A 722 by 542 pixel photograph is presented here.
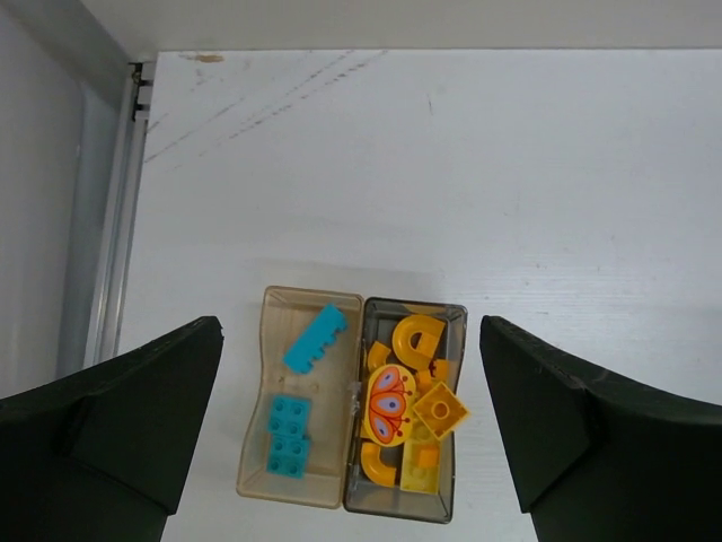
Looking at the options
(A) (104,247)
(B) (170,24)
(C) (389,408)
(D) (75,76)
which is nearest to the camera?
(C) (389,408)

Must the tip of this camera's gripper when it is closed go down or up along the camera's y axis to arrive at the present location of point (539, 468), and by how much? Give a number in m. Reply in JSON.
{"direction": "down", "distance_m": 0.028}

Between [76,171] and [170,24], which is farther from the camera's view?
[76,171]

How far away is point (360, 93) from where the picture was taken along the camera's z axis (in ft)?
1.485

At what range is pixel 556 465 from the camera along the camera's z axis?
92mm

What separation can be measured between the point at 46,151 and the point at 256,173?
0.235m

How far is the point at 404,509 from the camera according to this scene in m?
0.326

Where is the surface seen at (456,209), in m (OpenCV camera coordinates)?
(0.089, -0.065, 0.425)

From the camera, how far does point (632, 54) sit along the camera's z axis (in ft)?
1.458

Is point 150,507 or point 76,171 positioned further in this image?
point 76,171

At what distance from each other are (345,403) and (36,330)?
32.6cm

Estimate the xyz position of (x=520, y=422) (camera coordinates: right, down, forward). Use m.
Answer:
(0.040, 0.037, 0.113)

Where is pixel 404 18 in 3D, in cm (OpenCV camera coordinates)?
(3.8, -24.4, 41.4)

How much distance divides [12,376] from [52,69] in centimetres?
33.0

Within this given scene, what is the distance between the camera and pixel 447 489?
0.332 meters

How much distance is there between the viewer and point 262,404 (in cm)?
36.5

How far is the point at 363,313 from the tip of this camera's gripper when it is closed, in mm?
196

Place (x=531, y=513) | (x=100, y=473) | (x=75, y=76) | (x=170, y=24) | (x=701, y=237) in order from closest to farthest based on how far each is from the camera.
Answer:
(x=100, y=473)
(x=531, y=513)
(x=701, y=237)
(x=170, y=24)
(x=75, y=76)

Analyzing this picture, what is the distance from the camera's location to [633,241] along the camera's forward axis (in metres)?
0.411

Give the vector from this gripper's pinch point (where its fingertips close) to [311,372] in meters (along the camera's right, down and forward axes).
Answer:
(-0.042, 0.070, 0.253)

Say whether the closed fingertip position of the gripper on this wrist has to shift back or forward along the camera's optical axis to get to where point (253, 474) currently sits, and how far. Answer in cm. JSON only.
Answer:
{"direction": "forward", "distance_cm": 19.8}

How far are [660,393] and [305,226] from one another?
373 millimetres

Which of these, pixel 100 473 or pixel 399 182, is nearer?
pixel 100 473

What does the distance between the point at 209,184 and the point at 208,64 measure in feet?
0.446

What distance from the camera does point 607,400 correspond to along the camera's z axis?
7.6cm

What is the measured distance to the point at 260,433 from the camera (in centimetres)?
36.1

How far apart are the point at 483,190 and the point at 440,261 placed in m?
0.083
